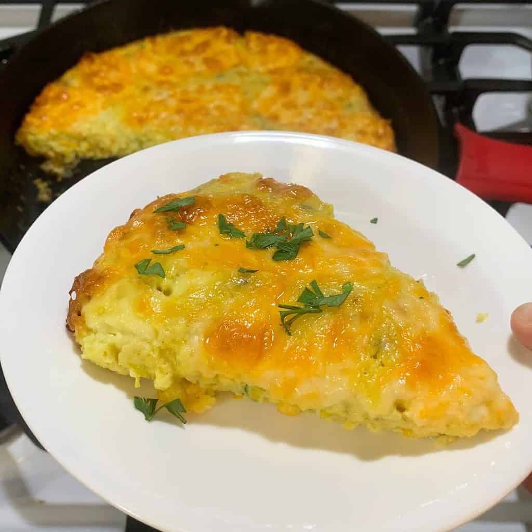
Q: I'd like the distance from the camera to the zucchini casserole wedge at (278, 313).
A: 9.5 inches.
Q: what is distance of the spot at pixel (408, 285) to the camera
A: 10.0 inches.
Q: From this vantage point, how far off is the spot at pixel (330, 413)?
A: 9.5 inches.
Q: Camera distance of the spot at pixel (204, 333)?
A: 9.5 inches.
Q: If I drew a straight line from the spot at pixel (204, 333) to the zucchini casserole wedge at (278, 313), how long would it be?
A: 0.8 inches.
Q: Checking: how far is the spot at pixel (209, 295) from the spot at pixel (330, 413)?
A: 1.9 inches.
